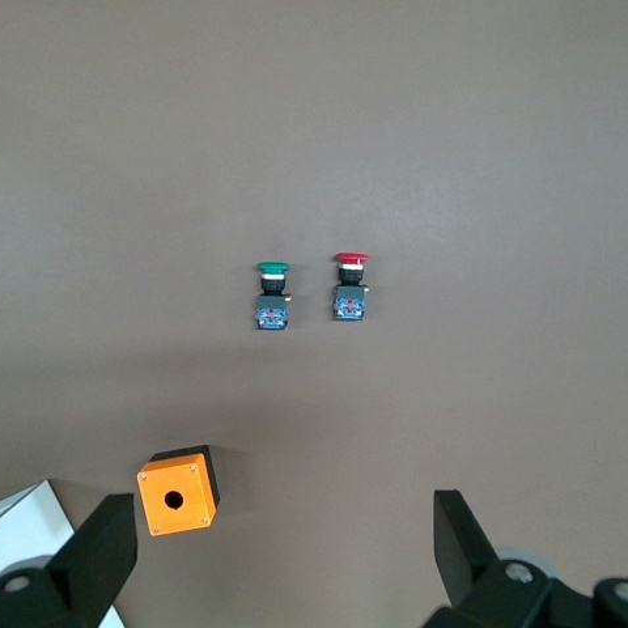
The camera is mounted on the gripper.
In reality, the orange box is 8.5 centimeters wide.
